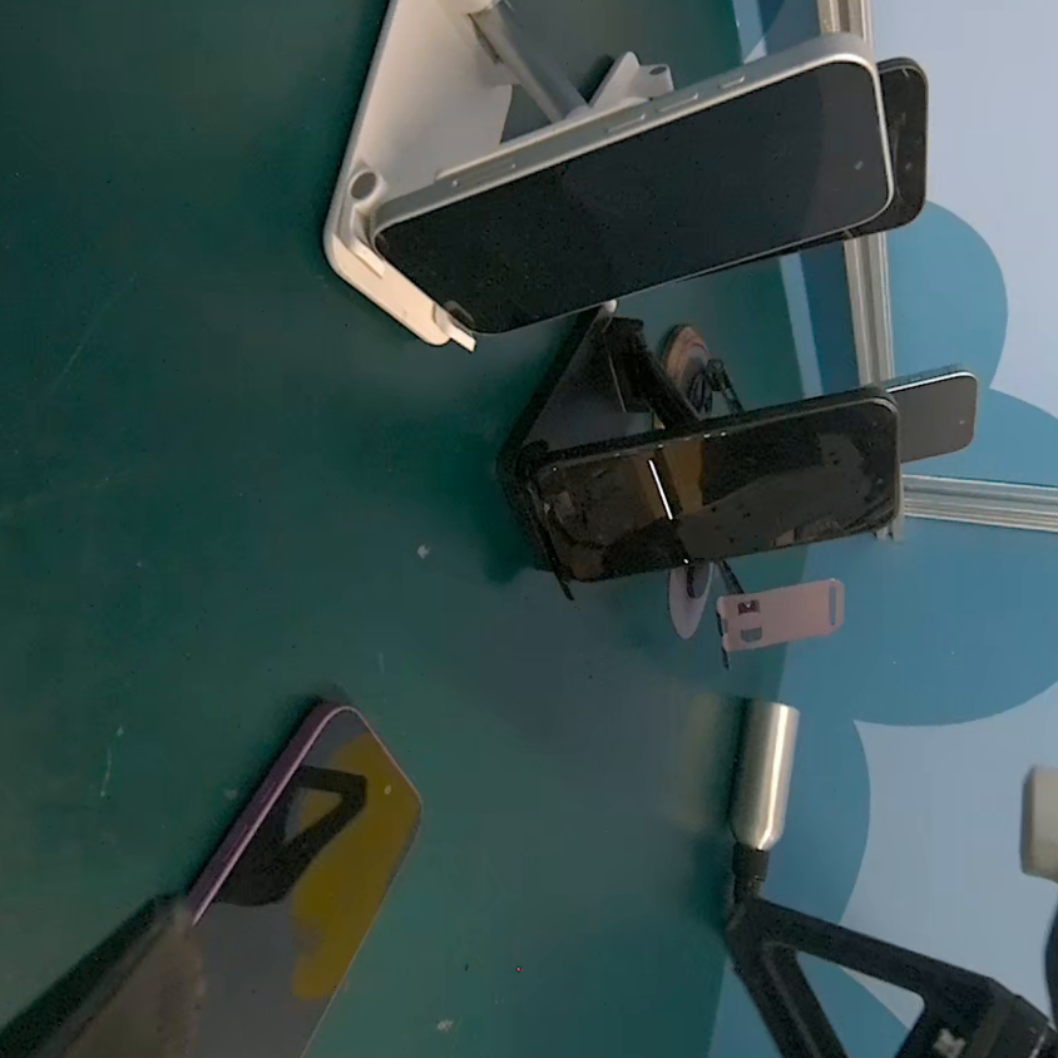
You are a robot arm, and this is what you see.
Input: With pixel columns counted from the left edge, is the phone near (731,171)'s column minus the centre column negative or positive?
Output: positive
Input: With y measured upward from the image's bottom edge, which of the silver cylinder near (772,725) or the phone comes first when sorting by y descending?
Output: the phone
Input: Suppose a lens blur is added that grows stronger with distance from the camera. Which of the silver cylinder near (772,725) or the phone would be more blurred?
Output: the silver cylinder
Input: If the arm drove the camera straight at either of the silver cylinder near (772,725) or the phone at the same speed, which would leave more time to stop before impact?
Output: the silver cylinder
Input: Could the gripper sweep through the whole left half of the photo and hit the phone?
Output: no
